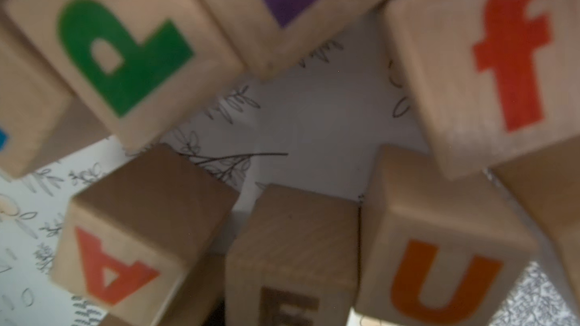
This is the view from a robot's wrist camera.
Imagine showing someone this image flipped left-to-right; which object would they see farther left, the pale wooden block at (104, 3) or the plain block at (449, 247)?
the plain block
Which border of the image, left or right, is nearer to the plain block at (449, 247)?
right
